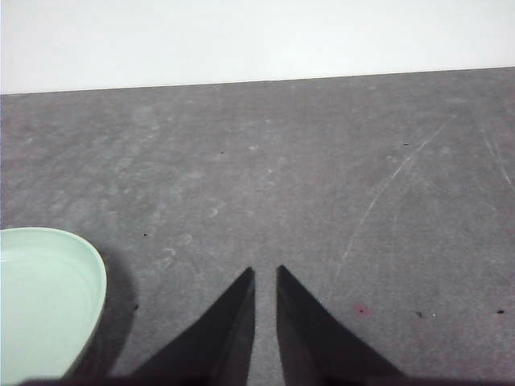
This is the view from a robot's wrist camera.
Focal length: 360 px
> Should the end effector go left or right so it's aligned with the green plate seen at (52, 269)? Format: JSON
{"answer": "left"}
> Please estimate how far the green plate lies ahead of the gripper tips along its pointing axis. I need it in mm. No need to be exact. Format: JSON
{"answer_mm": 144}
